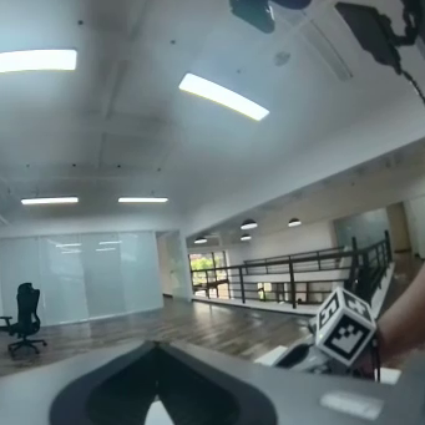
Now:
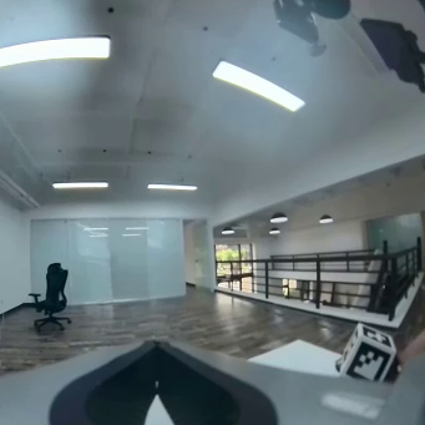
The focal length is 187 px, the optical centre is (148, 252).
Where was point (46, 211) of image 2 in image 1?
[15, 228]
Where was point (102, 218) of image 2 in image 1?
[74, 234]
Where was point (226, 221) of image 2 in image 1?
[198, 230]
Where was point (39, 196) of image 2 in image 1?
[7, 213]
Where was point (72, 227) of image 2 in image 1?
[43, 244]
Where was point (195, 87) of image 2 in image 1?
[162, 100]
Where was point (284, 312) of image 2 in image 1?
[262, 315]
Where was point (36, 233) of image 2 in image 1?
[6, 252]
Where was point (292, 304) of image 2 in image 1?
[269, 307]
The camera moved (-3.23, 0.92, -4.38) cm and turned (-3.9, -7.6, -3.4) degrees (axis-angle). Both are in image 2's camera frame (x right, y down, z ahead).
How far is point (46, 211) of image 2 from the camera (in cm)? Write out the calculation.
Match in image 1: (15, 228)
Lens distortion: too large to triangulate
Estimated depth ≈ 430.4 cm
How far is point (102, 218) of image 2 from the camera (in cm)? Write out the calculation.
Match in image 1: (74, 234)
Lens distortion: small
With the camera's turn undone = (74, 234) rotated by (3.9, 7.6, 3.4) degrees = (102, 219)
Parallax in y = 219 - 218 = 1 px, too small to triangulate
Estimated depth ≈ 462.8 cm
